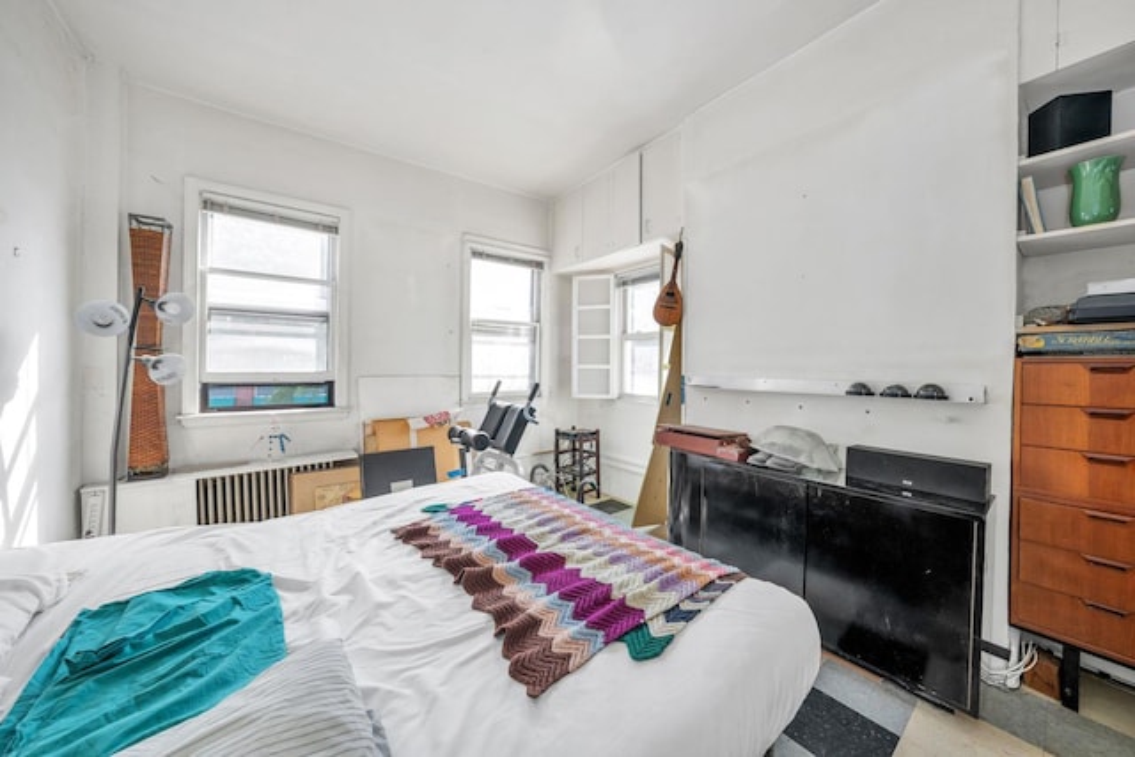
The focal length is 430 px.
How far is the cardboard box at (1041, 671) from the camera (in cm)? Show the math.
Endpoints: (1041, 648), (1041, 695)
Real size ≈ 18.8 cm
Size in pixels = 695 - 648 = 47 px
Distance = focal length · real size / size in pixels = 430 · 18.8 / 47 = 172.0 cm
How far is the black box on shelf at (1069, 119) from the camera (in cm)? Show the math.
Endpoints: (1026, 131), (1112, 108)
Real size ≈ 35.1 cm
Size in pixels = √((1112 - 1026)² + (131 - 108)²) = 89 px
Distance = focal length · real size / size in pixels = 430 · 35.1 / 89 = 169.6 cm
